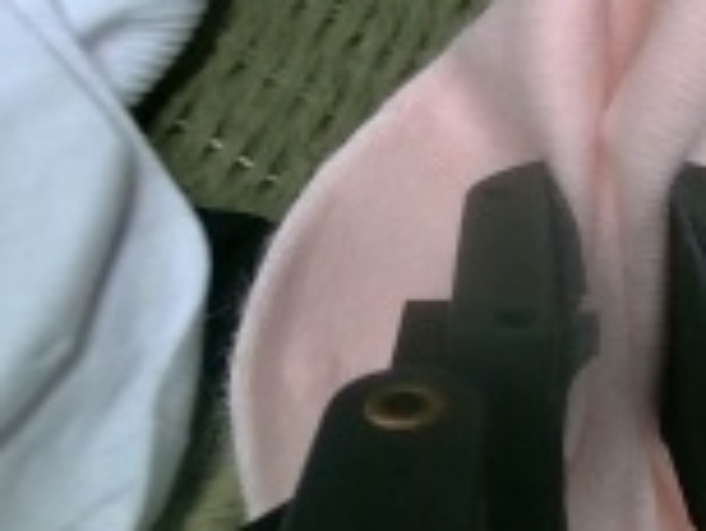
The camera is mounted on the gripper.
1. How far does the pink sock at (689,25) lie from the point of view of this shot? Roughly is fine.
It's 4in away.
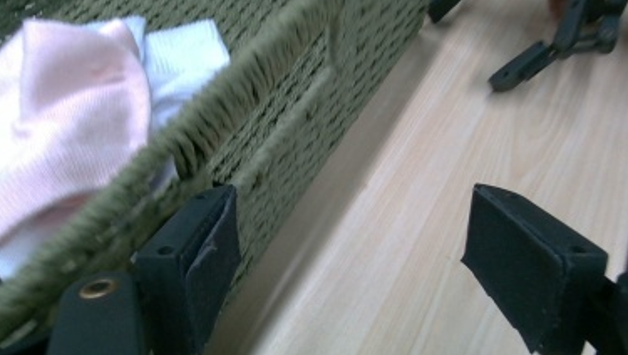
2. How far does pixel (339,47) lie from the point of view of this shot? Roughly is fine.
It's 6in away.
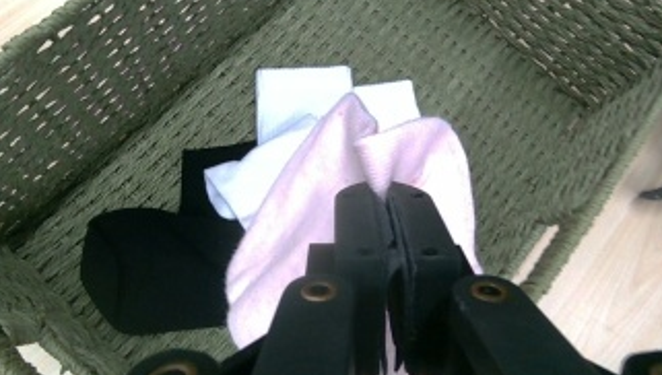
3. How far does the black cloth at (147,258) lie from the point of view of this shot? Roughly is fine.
It's 11in away.
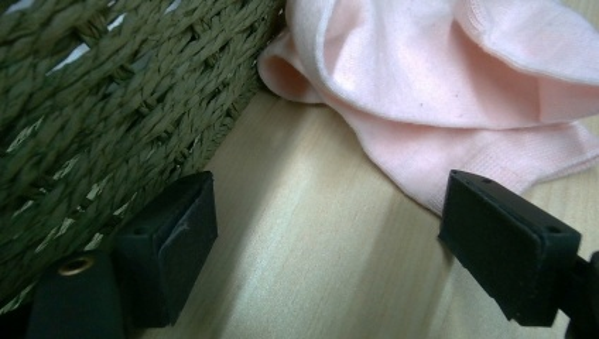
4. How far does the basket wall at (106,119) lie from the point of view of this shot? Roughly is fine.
It's 3in away.
